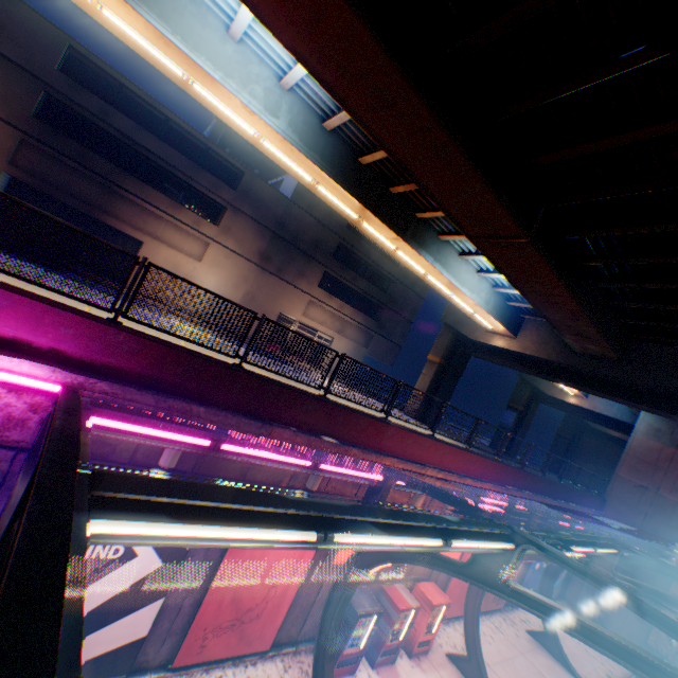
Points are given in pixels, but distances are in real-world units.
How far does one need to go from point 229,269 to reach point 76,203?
32.4ft

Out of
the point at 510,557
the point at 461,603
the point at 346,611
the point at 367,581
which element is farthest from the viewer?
the point at 461,603

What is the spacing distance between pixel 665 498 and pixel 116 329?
30019mm

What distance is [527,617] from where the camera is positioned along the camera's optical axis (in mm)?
17938

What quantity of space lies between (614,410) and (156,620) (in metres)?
32.8

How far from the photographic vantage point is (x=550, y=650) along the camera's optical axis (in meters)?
15.7

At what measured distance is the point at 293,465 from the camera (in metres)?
7.23

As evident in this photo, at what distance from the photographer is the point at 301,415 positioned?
27.0 feet

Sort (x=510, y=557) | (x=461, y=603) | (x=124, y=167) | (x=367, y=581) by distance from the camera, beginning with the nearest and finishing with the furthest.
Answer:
(x=510, y=557) → (x=367, y=581) → (x=461, y=603) → (x=124, y=167)

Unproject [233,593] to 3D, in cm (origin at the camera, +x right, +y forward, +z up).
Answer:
(-255, 819, -615)

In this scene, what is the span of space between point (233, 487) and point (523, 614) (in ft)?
74.0

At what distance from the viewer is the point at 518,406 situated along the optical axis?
1313 inches

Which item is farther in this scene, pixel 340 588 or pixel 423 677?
pixel 423 677

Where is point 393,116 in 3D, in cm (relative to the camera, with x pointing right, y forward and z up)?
(126, 785, 516)

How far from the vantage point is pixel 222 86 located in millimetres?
9836

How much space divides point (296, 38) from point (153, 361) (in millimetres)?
7149

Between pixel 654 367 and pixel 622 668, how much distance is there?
1568cm

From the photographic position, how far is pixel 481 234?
36.4 feet

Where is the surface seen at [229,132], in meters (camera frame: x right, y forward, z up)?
(-15.03, 46.47, 28.24)

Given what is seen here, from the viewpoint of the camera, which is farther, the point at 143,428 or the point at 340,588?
the point at 340,588

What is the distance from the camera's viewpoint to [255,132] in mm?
11438

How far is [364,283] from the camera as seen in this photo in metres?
33.7

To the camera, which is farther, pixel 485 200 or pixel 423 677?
pixel 423 677
